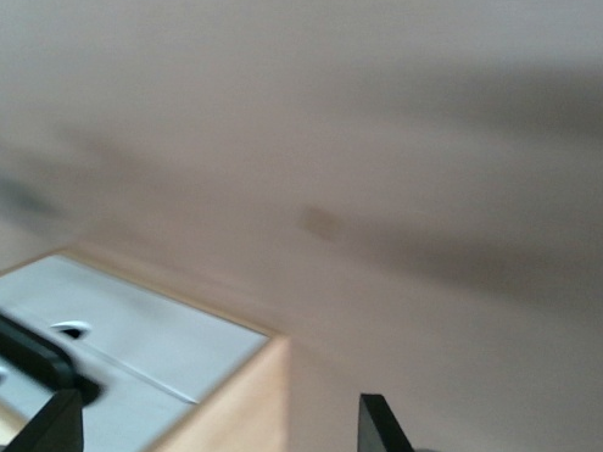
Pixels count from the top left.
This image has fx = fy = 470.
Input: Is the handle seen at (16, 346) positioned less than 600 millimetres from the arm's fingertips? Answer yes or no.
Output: Yes
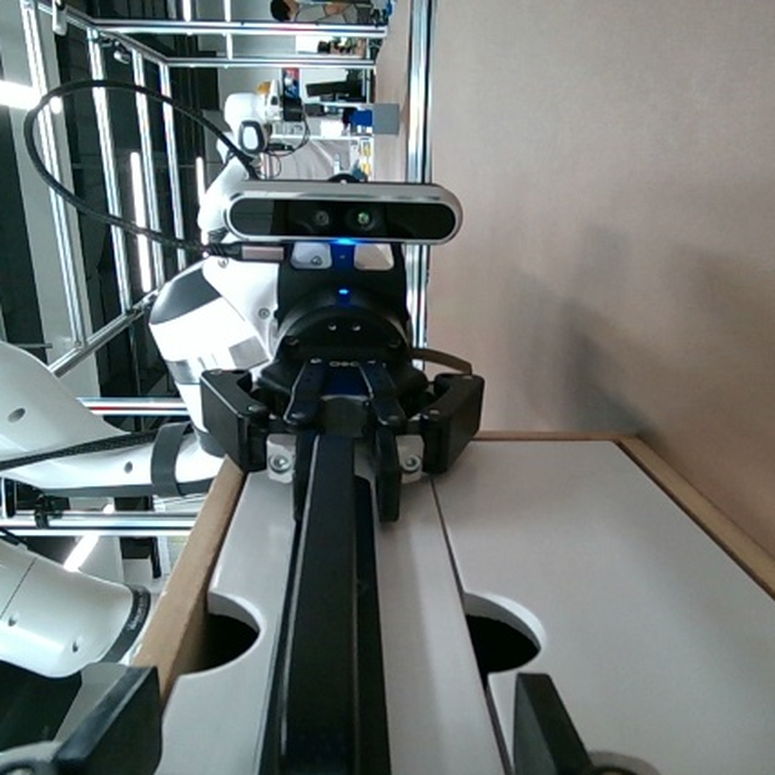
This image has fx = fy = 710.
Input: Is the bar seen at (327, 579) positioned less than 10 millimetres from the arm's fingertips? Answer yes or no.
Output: No
